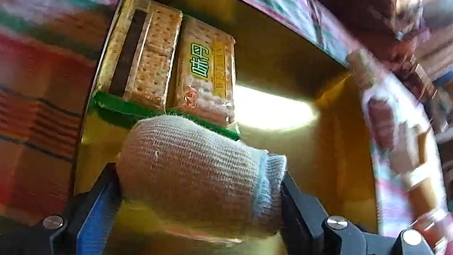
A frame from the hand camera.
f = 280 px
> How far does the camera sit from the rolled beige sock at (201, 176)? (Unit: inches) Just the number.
3.8
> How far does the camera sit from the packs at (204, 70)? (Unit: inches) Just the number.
8.0
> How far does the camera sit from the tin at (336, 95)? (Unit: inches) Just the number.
11.9
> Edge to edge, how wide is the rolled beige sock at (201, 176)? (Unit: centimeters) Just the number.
3.8
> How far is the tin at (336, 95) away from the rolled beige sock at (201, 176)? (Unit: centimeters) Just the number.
27.0
